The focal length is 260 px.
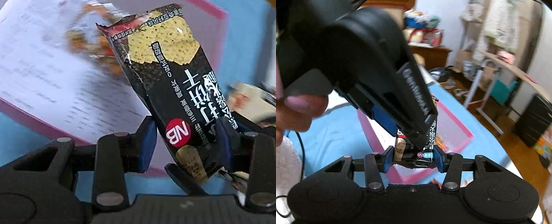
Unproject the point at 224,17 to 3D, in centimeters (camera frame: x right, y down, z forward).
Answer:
(9.5, -10.5, 26.7)

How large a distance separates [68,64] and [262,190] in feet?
0.908

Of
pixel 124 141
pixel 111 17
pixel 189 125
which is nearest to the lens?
pixel 124 141

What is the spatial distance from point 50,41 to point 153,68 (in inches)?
7.97

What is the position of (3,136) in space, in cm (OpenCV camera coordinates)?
(-16.0, 3.4, 28.2)

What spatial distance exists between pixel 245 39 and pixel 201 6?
5.85 inches

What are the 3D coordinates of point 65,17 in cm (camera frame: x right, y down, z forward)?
(-9.5, -11.5, 30.8)

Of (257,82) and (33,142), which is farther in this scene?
(257,82)

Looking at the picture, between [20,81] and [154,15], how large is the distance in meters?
0.205

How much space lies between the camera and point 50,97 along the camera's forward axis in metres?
0.292

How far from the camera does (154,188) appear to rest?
0.298 meters

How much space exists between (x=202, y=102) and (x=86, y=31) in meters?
0.207

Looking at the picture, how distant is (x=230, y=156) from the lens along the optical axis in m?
0.103

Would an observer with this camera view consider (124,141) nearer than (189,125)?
Yes

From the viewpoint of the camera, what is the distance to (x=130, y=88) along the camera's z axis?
0.315 metres

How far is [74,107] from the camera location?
0.971 ft

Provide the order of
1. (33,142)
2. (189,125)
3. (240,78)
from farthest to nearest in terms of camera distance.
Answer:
(240,78) → (33,142) → (189,125)

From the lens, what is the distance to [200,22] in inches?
11.23

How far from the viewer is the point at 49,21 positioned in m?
0.303

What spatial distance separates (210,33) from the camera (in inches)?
11.11

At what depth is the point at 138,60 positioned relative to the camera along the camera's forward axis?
14.5cm

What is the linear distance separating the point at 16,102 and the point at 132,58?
0.637ft

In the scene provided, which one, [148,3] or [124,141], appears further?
[148,3]
